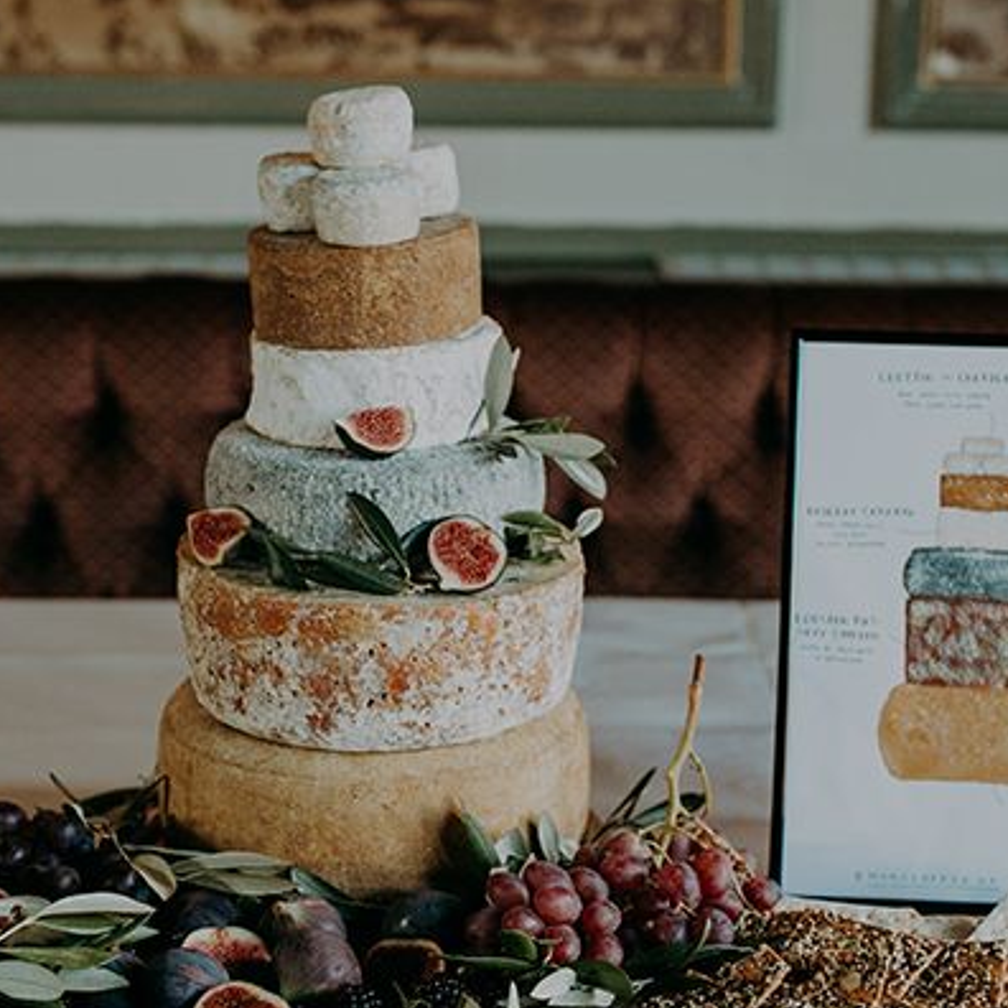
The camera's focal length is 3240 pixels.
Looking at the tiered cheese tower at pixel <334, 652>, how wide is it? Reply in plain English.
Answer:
It's about 20 cm across.
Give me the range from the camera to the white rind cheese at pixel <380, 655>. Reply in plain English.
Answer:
166 cm, roughly.
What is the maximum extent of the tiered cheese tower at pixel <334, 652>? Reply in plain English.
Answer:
41 cm or so.
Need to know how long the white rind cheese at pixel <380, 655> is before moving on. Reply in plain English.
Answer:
I'd say 20 cm.
